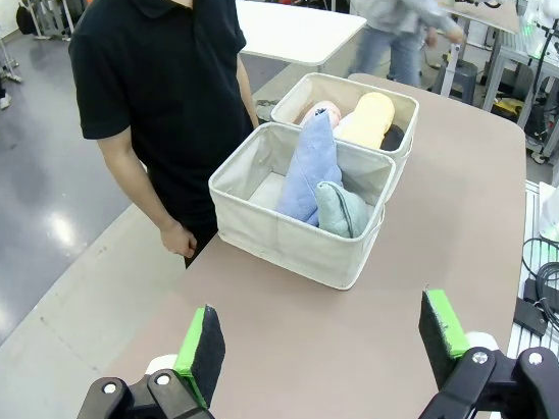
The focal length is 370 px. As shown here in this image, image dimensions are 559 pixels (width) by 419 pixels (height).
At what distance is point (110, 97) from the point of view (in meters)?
0.601

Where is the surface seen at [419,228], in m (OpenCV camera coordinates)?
(0.285, 0.040, 0.717)

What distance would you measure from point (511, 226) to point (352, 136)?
417mm

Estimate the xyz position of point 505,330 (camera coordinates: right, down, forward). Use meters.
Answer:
(0.408, 0.222, 0.558)

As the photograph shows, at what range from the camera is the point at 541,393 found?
6.8 centimetres

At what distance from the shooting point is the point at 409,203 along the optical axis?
762mm

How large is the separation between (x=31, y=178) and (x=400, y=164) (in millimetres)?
2427

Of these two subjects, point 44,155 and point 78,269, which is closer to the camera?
point 78,269

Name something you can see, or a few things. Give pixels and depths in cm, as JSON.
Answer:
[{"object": "mint cone", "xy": [344, 208], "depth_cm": 53.6}, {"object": "blue cone", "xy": [310, 163], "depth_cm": 64.5}]

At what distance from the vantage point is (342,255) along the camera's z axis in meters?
0.559

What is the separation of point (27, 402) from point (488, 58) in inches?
170.75

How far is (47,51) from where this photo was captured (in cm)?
362.0

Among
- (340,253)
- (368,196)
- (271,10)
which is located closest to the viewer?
(340,253)

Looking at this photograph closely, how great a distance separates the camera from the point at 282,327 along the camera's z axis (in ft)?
1.935

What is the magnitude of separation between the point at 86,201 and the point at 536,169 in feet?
9.694

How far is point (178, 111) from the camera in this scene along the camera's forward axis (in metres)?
0.695

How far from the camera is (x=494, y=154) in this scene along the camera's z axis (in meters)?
0.870

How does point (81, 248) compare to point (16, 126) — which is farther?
point (16, 126)
